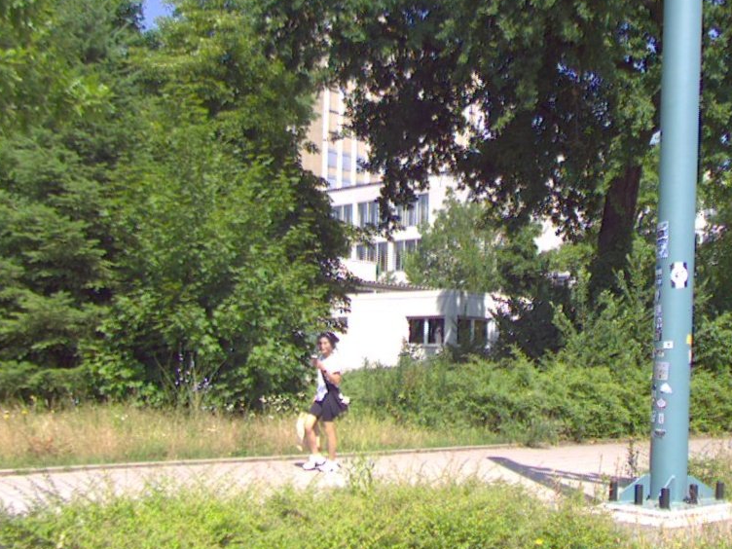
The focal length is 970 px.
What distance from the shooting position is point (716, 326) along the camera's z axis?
760 inches

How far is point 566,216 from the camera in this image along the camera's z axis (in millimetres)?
26918

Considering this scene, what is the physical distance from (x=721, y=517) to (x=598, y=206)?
1870 centimetres

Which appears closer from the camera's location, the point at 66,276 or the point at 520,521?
the point at 520,521

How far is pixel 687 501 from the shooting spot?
778cm

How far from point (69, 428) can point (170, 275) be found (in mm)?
3624

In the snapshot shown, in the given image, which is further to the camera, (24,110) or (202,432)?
(202,432)

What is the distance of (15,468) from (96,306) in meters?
5.80

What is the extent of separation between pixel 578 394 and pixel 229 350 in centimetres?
621

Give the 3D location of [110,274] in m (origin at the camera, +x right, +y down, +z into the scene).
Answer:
(-4.14, 0.03, 15.75)

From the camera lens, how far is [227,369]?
15.1 metres

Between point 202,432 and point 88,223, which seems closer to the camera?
point 202,432

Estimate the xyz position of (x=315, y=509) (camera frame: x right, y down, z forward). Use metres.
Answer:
(-0.32, 1.42, 5.95)

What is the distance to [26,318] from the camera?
49.6 feet

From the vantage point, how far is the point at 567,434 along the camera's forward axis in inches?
629

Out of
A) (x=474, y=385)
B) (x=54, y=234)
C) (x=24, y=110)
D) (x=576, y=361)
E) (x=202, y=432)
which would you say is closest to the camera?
(x=24, y=110)

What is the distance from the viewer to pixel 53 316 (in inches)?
599

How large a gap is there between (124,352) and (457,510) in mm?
10331

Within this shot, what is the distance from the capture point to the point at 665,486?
8.25 meters

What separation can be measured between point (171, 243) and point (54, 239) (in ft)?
6.33

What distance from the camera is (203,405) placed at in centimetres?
1491

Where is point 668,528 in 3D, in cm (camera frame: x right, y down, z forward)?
(236, 191, 741)

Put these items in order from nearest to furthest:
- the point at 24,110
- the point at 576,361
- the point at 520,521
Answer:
the point at 24,110, the point at 520,521, the point at 576,361
